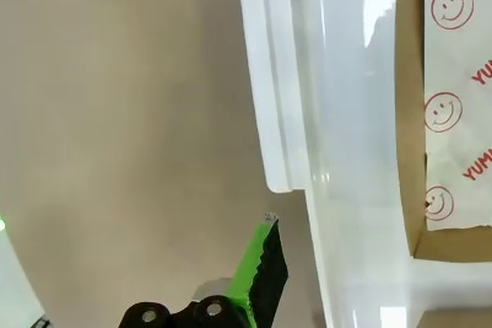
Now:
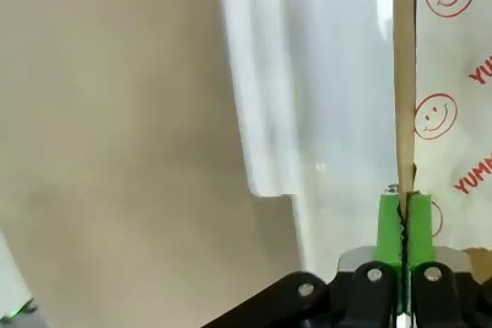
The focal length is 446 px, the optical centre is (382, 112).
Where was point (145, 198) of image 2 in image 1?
[164, 202]
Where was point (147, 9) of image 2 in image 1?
[164, 25]
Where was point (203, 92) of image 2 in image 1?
[219, 101]
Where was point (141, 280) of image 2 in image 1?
[160, 281]
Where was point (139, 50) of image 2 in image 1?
[156, 64]
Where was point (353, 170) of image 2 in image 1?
[363, 165]
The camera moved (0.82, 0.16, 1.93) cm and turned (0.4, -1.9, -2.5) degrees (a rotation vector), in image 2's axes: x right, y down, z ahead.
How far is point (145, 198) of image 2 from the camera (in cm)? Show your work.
Same point in image 1: (164, 202)
Lens distortion: too large to triangulate
Depth by eye ≈ 20.4 cm
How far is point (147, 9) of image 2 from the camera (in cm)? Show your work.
Same point in image 1: (164, 25)
Lens distortion: too large to triangulate
Depth by eye ≈ 16.9 cm
